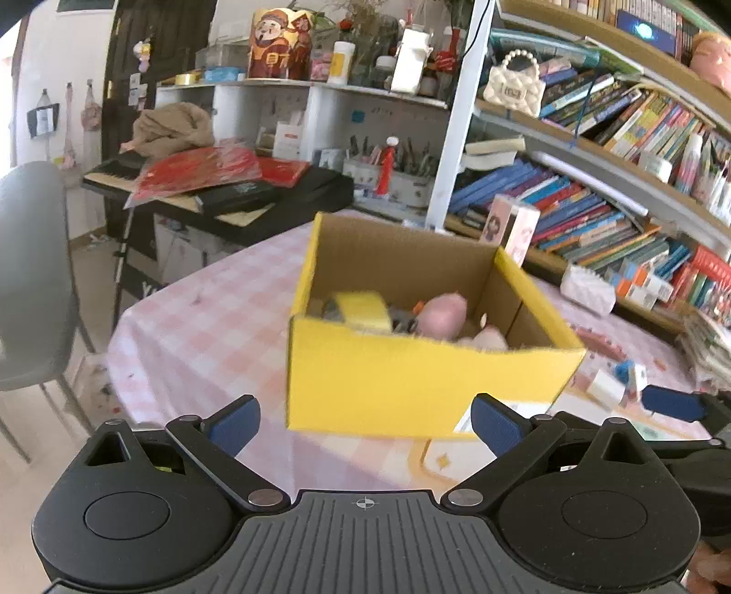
What's the range from the camera to the spot at pixel column 194, row 460? Answer: Around 0.070 m.
How far off is the spot at pixel column 229, row 184 from whoever took this picture? Answer: It's about 0.671 m away.
Quick one: depth of the spot at pixel column 178, row 272? Answer: It's 1.259 m away.
How far apart are the spot at pixel column 238, row 271 and the spot at pixel column 178, row 272 in real space, point to point? Answer: Looks like 1.002 m.
How far is the spot at pixel column 100, row 260 from where the picture was taken? Answer: 1.688 m or so.
Estimate how far from the lens the spot at pixel column 238, row 271 is. Answer: That's 0.465 m.
